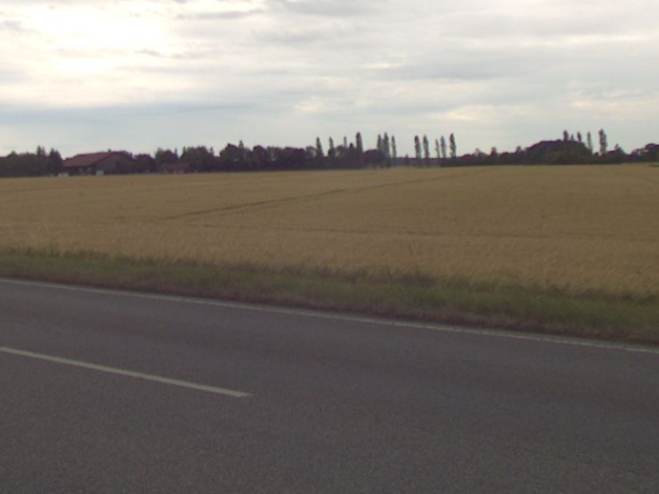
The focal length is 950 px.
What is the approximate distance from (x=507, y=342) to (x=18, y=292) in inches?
291

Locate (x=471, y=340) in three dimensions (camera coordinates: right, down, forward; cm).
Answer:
(133, 86, 947)

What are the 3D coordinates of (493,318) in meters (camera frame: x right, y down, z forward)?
(1.71, 0.72, 10.50)

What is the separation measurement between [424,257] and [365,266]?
227cm

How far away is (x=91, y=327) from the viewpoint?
1007 centimetres

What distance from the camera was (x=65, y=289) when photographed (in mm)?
13901

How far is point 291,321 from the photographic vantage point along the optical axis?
418 inches

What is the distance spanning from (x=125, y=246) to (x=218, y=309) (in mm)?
10210

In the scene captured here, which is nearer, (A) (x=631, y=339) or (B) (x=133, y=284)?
(A) (x=631, y=339)

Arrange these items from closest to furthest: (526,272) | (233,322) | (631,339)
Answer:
(631,339) < (233,322) < (526,272)

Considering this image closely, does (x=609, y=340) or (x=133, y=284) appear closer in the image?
(x=609, y=340)

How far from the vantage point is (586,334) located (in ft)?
32.0

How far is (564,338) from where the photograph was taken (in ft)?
31.7

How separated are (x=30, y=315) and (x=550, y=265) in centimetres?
863

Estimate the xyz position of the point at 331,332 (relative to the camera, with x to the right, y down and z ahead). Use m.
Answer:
(-0.01, 0.84, 9.90)

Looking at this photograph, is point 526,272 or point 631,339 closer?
point 631,339

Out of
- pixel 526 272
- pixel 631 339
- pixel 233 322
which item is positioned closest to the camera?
pixel 631 339

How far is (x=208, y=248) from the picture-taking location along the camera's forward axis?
20651 mm

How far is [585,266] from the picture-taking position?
16019 millimetres

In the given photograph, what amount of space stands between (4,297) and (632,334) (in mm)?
7937

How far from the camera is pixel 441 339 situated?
9.53 metres

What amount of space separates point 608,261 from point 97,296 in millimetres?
8702

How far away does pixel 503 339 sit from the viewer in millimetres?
9452
